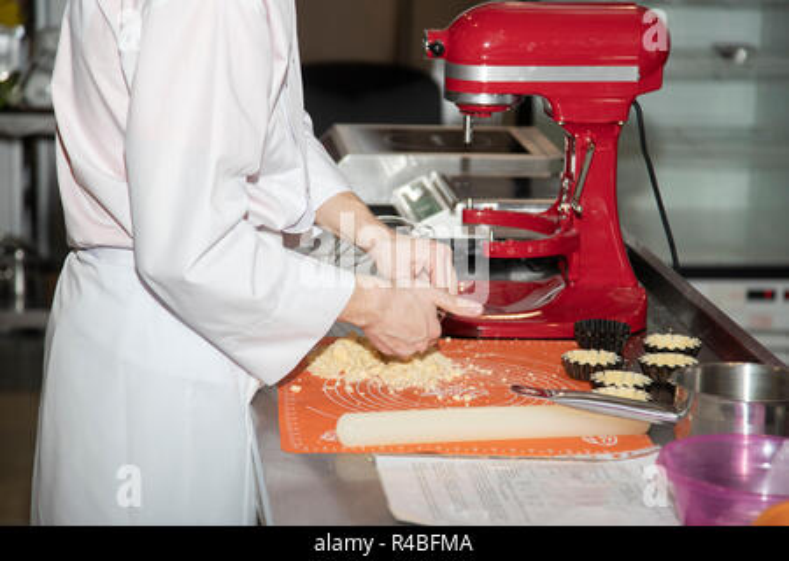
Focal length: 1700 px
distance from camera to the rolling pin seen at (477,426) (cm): 210
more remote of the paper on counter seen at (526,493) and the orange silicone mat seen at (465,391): orange silicone mat
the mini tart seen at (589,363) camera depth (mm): 2311
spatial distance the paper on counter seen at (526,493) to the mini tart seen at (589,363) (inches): 15
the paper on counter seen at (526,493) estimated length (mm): 328
